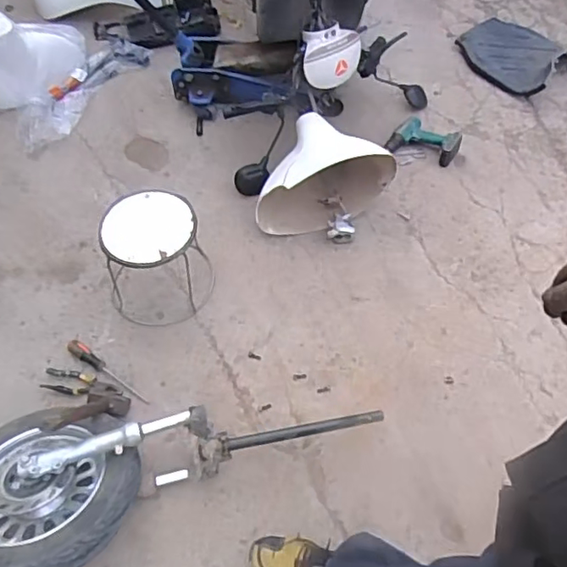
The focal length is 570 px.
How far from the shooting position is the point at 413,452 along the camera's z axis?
1.23 m

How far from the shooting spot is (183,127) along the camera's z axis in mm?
1856

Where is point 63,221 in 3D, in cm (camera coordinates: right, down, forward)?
(-63.5, -18.1, 166.2)

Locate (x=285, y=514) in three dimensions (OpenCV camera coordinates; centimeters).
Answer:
(0.5, 45.9, 116.9)

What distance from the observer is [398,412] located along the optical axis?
1.28 m

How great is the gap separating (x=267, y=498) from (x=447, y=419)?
0.43 metres

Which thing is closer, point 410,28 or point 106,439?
point 106,439

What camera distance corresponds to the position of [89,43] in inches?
82.76

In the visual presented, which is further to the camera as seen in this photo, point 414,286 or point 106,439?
point 414,286

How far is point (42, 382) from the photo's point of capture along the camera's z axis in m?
1.37

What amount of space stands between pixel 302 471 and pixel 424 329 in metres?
0.46

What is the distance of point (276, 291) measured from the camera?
4.847ft

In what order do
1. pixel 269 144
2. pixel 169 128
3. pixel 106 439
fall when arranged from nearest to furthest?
pixel 106 439, pixel 269 144, pixel 169 128

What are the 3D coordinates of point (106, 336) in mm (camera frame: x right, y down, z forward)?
(-434, 127, 1429)

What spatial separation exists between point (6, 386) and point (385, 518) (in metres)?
0.91

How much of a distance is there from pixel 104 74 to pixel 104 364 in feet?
3.93

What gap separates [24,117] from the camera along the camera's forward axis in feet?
6.27

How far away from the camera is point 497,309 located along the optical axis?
1436 millimetres

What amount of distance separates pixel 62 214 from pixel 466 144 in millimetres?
1243

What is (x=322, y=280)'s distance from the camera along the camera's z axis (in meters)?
1.48

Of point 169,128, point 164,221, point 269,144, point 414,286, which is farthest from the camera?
point 169,128

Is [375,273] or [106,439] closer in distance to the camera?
[106,439]

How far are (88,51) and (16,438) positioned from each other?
1.46m
